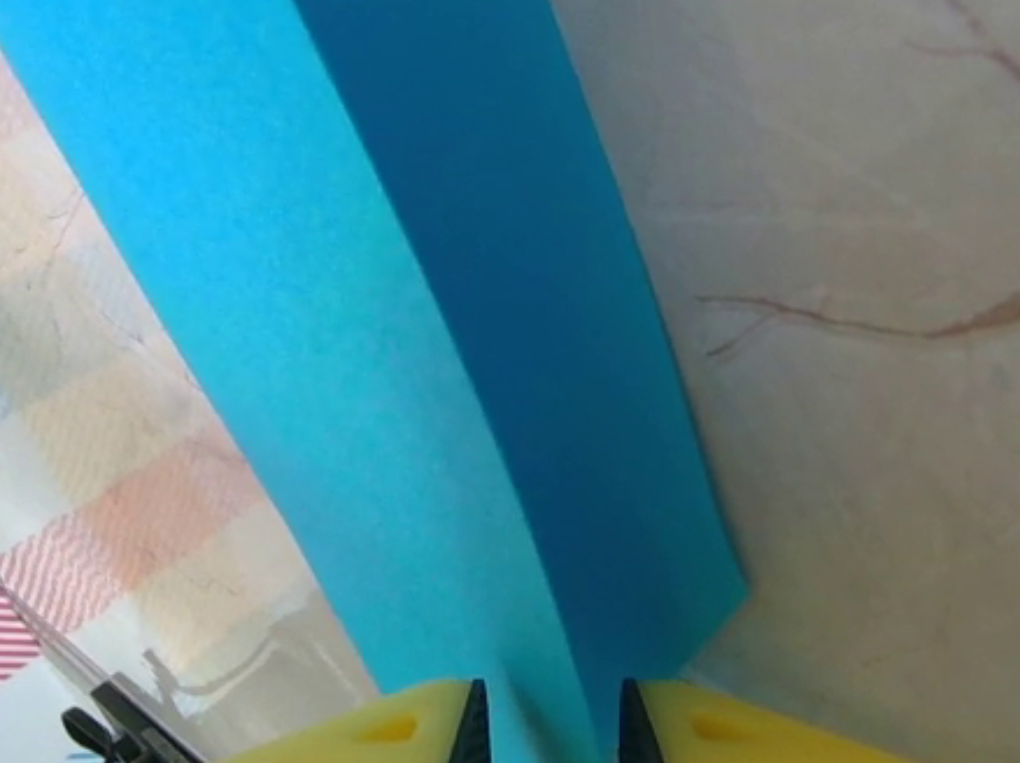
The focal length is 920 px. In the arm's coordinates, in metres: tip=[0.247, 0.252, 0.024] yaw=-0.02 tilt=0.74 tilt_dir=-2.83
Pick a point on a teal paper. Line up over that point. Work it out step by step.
Teal paper: pixel (278, 33)
Going straight down, the gripper lands at: (555, 722)
Error right in the picture ≈ -0.024 m
Error up in the picture ≈ 0.065 m
Picture right, in the arm's axes = (cos(yaw), sin(yaw)) = (cos(-0.02), sin(-0.02)) = (1.000, -0.020)
Picture up, in the arm's axes = (-sin(yaw), cos(yaw)) = (0.020, 1.000)
Move = error right × picture right + error up × picture up = -0.024 × (1.000, -0.020) + 0.065 × (0.020, 1.000) = (-0.023, 0.065) m
Goal = tip + move = (0.247, 0.252) + (-0.023, 0.065) = (0.224, 0.317) m
Length of the move = √((-0.023)² + 0.065²) = 0.069 m
Lined up before moving (within 0.02 m)? 0.069 ≥ 0.02, so no
